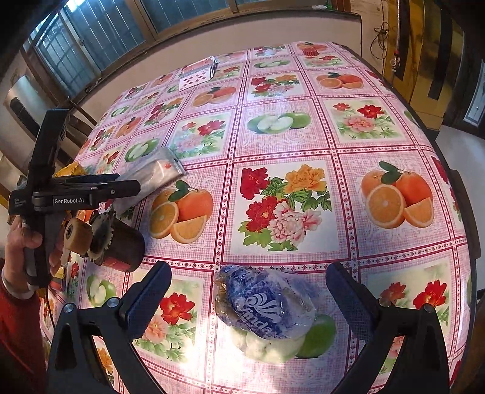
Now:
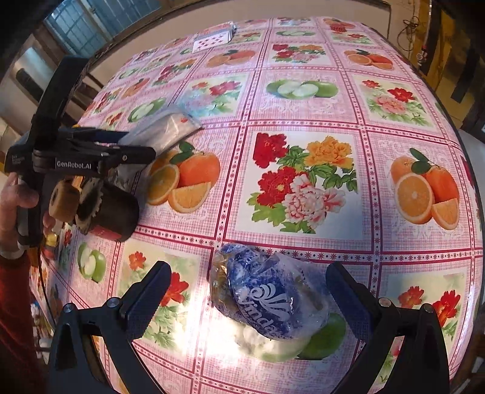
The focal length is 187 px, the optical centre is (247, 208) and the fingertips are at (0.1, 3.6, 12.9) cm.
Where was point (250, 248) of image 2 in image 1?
[244, 267]
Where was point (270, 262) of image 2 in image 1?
[261, 276]
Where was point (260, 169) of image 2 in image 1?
[247, 200]
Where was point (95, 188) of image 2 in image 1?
[104, 224]
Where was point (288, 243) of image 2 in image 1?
[276, 260]
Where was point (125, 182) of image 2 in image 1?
[129, 218]
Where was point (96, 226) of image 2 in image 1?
[108, 258]
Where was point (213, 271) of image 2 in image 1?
[215, 288]
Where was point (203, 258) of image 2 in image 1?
[205, 280]
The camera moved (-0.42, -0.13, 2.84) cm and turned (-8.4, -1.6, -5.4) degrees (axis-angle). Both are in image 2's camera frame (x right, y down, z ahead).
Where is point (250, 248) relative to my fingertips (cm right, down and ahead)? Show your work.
In image 1: (244, 267)
Lens distortion: too large to triangulate
Estimated depth ≈ 12.8 cm
Right of the camera = (x − centre x) × depth ÷ focal length = (250 − 247) × 12.8 ÷ 187 = 0.2 cm
Down from the camera = (y − centre y) × depth ÷ focal length = (248 − 208) × 12.8 ÷ 187 = 2.7 cm
From the fingertips = (right, down, depth) − fingertips = (0.2, 2.7, 12.8) − (0.1, 3.6, 12.9) = (0.1, -0.9, -0.1) cm
Between the fingers? yes
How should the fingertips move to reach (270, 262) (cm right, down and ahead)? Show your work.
In image 1: (261, 276)
Lens distortion: too large to triangulate
Estimated depth ≈ 10.8 cm
Right of the camera = (x − centre x) × depth ÷ focal length = (270 − 247) × 10.8 ÷ 187 = 1.3 cm
Down from the camera = (y − centre y) × depth ÷ focal length = (262 − 208) × 10.8 ÷ 187 = 3.1 cm
From the fingertips = (right, down, depth) − fingertips = (1.3, 3.1, 10.8) − (0.1, 3.6, 12.9) = (1.2, -0.5, -2.1) cm
Between the fingers? yes
